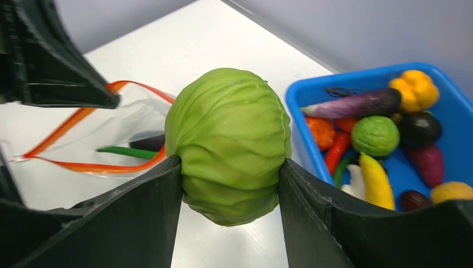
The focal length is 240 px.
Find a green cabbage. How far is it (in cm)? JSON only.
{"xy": [227, 140], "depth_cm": 11.6}
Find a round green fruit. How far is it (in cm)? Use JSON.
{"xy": [375, 135], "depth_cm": 38.4}
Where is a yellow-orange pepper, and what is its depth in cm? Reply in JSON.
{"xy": [415, 90], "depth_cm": 40.9}
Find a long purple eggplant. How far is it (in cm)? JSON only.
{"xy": [357, 103], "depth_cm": 40.4}
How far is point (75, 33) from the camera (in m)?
0.64
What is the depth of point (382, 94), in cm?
39.5
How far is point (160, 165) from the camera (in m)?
0.12
